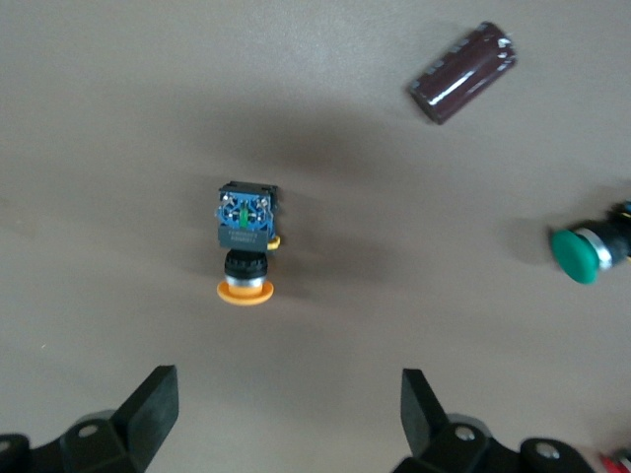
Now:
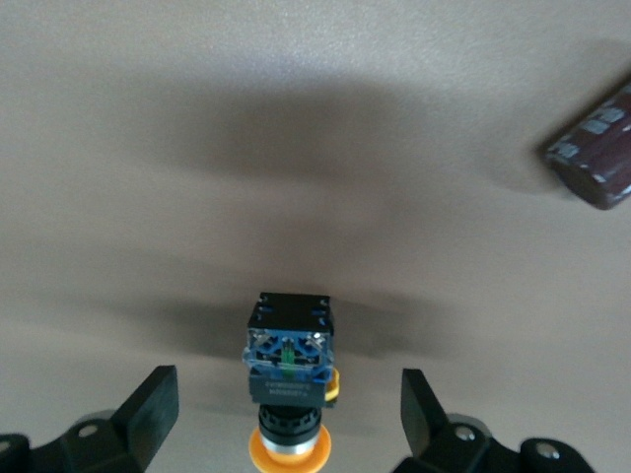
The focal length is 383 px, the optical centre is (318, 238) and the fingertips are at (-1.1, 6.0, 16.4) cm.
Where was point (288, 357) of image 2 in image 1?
[244, 214]
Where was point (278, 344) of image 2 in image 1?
[238, 204]
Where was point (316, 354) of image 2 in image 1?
[262, 212]
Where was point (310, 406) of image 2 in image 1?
[257, 251]
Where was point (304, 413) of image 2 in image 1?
[254, 258]
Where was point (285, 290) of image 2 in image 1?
[247, 179]
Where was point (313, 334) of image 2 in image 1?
[260, 198]
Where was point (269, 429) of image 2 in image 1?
[231, 268]
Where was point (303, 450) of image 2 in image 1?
[253, 285]
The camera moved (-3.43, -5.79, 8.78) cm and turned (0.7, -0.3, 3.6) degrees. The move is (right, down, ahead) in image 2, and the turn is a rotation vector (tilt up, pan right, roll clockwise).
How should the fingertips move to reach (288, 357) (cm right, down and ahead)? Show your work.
Same point in image 1: (244, 214)
Lens distortion: small
Without the rotation = (244, 214) rotated by (-0.7, 0.3, -3.6) degrees = (245, 223)
Shift in y = 223 - 357 = -134 px
Pixels from centre = 223 - 238 = -15 px
Depth = (focal length * move down - pixels from centre * move ahead) / shift = (383 * (-5.79) - (-15) * 8.78) / (-134) = (-2217.57 - (-131.7)) / (-134) = -2085.87 / (-134) = 15.6 cm
Right of the camera = (x - centre x) * depth / focal length = (288 - 318) * 15.6 / 383 = -1.2 cm
Down from the camera = (y - centre y) * depth / focal length = (357 - 238) * 15.6 / 383 = 4.8 cm
Offset = (right, down, depth) - fingertips = (-1.2, 4.8, 15.6) - (-1.1, 6.0, 16.4) = (-0.1, -1.2, -0.8) cm
Is that point where the fingertips would close? maybe
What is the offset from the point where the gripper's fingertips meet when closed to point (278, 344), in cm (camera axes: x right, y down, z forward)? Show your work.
Same point in image 1: (238, 204)
Lens distortion: small
Without the rotation = (238, 204) rotated by (-0.7, 0.3, -3.6) degrees = (238, 214)
Shift in y = 214 - 344 = -130 px
Pixels from centre = 214 - 238 = -24 px
Depth = (focal length * move down - pixels from centre * move ahead) / shift = (383 * (-5.79) - (-24) * 8.78) / (-130) = (-2217.57 - (-210.72)) / (-130) = -2006.85 / (-130) = 15.4 cm
Right of the camera = (x - centre x) * depth / focal length = (278 - 318) * 15.4 / 383 = -1.6 cm
Down from the camera = (y - centre y) * depth / focal length = (344 - 238) * 15.4 / 383 = 4.3 cm
Offset = (right, down, depth) - fingertips = (-1.6, 4.3, 15.4) - (-1.1, 6.0, 16.4) = (-0.5, -1.7, -1.0) cm
Is that point where the fingertips would close? maybe
